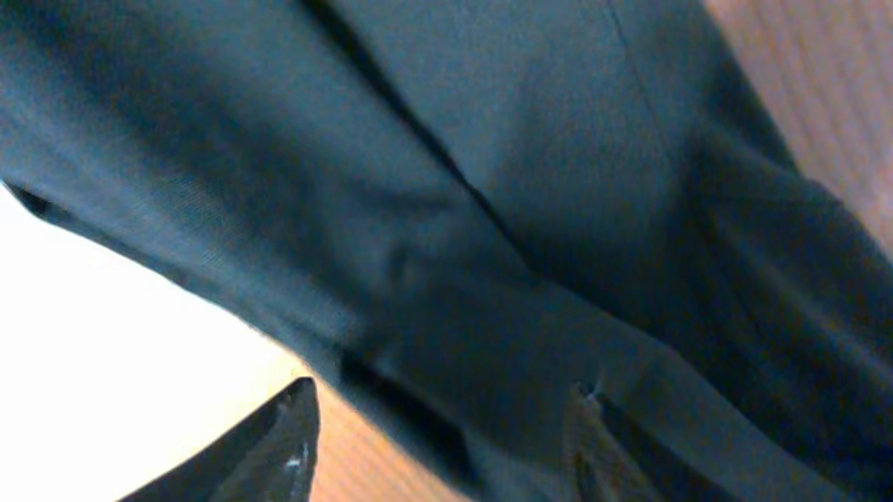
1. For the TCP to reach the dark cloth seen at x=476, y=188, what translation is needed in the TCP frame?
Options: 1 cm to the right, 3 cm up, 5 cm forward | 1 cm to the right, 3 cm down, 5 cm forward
1 cm to the right, 3 cm up, 5 cm forward
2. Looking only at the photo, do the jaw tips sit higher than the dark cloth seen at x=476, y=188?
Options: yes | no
no
